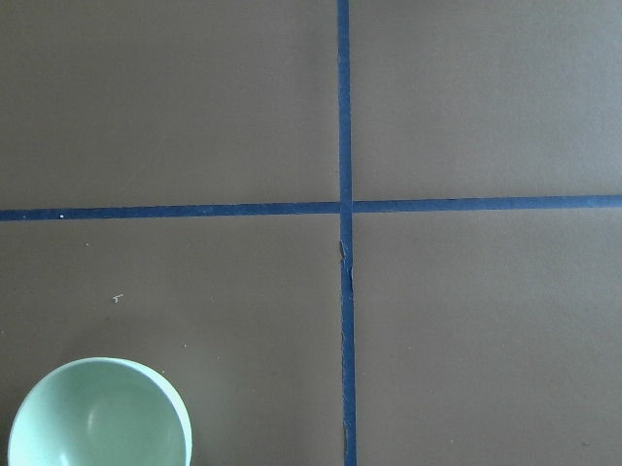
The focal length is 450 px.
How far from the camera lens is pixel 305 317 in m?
0.38

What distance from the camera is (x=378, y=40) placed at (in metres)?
0.39

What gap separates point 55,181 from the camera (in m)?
0.40

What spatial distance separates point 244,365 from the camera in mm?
379

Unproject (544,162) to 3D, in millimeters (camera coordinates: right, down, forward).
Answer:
(195, -58, 377)

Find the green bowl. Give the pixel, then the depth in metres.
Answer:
(98, 417), 0.375 metres

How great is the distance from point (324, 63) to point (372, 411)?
30.0cm

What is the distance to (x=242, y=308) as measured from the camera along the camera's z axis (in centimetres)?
38.3

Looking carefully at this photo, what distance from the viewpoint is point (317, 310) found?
37.9 cm

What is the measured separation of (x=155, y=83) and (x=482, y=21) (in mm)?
294

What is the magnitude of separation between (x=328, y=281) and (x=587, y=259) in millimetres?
214

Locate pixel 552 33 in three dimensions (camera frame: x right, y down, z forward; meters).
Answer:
(0.207, -0.171, 0.385)

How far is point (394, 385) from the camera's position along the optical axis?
0.37m

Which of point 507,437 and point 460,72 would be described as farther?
point 460,72

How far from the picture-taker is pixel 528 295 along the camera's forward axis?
14.51 inches

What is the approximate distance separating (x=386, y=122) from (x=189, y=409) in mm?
297

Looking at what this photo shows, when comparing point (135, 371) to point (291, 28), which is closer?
point (135, 371)
